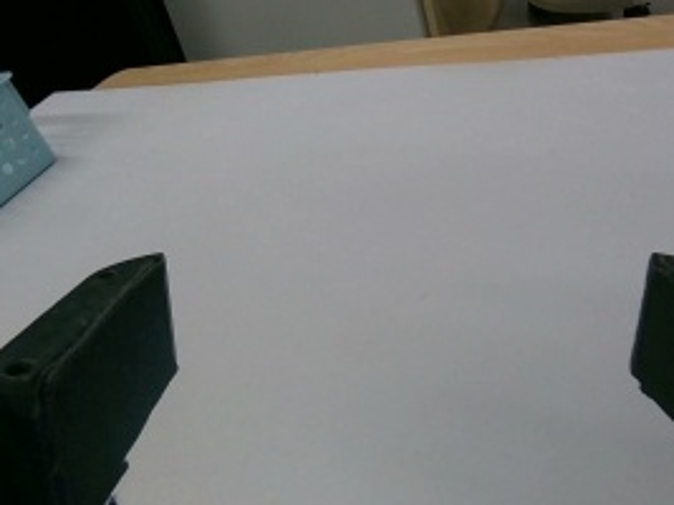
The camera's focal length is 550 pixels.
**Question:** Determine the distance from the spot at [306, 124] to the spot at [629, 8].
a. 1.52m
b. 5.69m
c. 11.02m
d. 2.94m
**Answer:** a

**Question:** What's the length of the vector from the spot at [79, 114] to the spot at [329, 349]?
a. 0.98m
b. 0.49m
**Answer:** b

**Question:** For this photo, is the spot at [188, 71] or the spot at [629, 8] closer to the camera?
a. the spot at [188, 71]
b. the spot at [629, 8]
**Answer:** a

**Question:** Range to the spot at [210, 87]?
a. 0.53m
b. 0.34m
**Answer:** a

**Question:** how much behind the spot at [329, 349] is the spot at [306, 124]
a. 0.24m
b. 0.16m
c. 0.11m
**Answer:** b

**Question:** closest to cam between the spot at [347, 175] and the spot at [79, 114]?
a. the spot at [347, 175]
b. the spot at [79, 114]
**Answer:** a

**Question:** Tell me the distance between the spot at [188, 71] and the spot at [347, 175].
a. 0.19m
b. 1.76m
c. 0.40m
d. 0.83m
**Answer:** c

